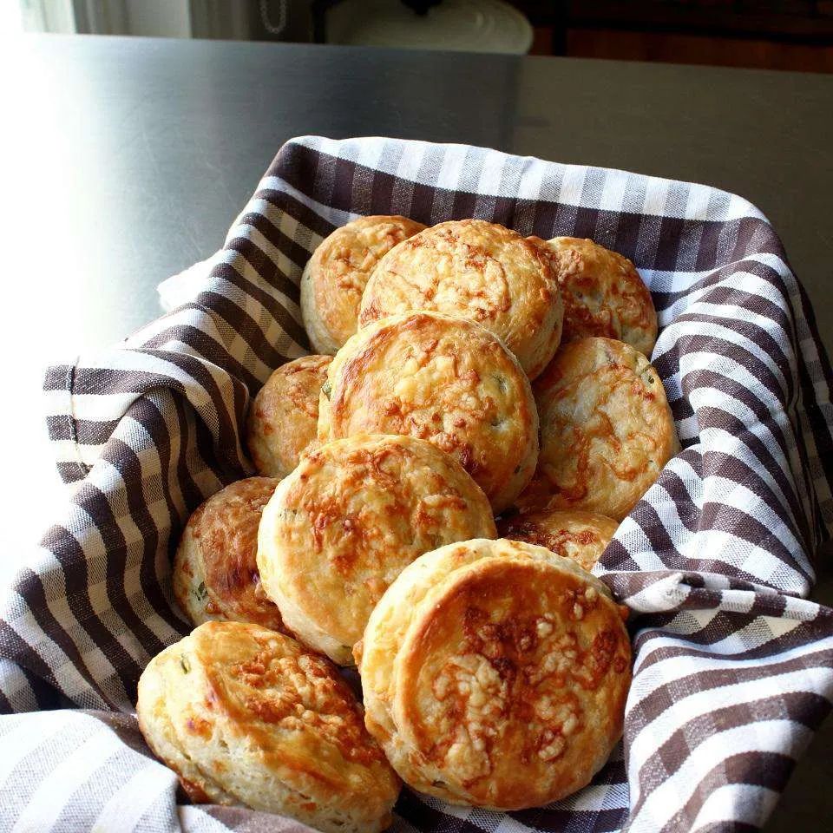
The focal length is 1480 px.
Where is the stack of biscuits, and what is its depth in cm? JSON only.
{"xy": [419, 537], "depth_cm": 43.3}
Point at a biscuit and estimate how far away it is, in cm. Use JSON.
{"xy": [496, 675], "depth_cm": 40.0}
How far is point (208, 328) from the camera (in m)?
0.530
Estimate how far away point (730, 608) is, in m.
0.407
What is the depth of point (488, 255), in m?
0.519
